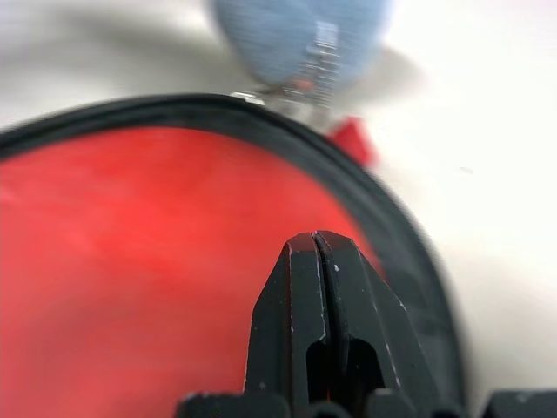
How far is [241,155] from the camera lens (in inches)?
5.61

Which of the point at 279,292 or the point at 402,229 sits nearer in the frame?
the point at 279,292

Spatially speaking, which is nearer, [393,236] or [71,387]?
[71,387]

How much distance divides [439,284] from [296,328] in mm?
76

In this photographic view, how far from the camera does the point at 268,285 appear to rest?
0.240 feet

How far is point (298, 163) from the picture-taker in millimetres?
140

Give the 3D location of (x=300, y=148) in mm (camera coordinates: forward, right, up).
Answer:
(144, 11, 25)

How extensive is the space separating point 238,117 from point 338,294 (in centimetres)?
10.5

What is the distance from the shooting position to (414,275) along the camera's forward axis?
115mm

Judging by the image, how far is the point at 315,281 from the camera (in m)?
0.070

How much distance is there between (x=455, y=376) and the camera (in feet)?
0.314

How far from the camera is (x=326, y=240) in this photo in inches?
3.23

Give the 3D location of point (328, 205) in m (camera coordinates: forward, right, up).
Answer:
(0.130, 0.021, 0.001)

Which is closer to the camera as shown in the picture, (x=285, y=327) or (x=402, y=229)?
(x=285, y=327)

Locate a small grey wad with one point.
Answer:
[300, 36]

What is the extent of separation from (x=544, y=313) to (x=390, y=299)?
0.088 metres

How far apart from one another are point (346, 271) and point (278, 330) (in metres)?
0.020

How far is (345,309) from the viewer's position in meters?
0.064
